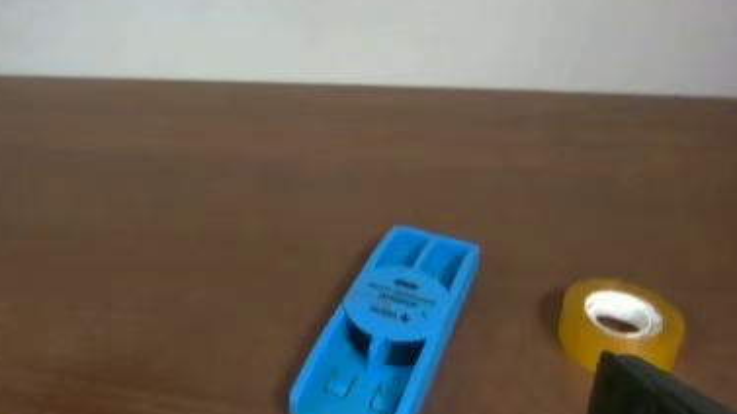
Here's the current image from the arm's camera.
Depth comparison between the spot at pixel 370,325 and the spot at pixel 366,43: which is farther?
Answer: spot at pixel 366,43
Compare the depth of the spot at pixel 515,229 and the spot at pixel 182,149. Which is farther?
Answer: spot at pixel 182,149
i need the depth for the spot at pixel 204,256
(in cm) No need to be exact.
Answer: 39
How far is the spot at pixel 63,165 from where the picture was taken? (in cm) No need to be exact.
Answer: 48
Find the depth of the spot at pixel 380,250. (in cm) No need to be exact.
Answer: 36
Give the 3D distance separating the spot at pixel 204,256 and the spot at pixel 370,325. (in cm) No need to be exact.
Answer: 13
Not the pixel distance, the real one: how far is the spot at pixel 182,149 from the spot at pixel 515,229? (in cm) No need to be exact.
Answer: 27
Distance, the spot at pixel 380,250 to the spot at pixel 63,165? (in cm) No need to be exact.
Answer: 28
